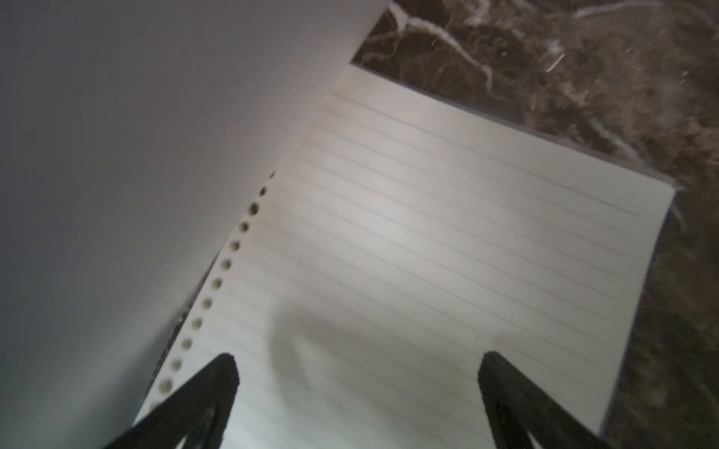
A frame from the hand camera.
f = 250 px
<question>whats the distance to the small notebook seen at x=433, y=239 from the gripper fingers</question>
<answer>About 62 mm.</answer>
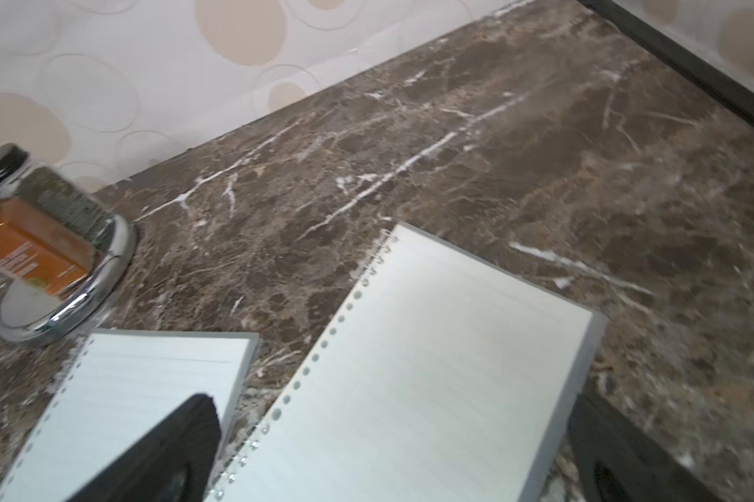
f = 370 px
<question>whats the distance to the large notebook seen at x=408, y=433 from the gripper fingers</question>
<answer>About 129 mm.</answer>
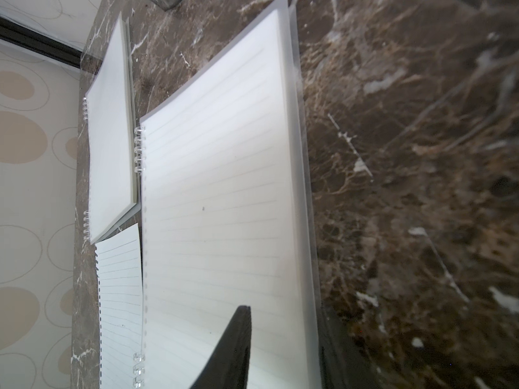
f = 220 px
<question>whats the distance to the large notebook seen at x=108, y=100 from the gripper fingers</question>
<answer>About 379 mm.</answer>
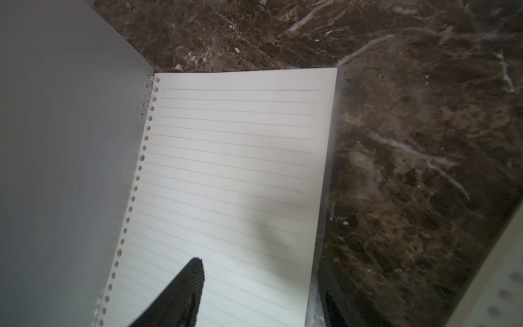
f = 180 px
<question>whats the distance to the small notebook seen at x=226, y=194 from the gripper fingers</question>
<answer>About 66 mm.</answer>
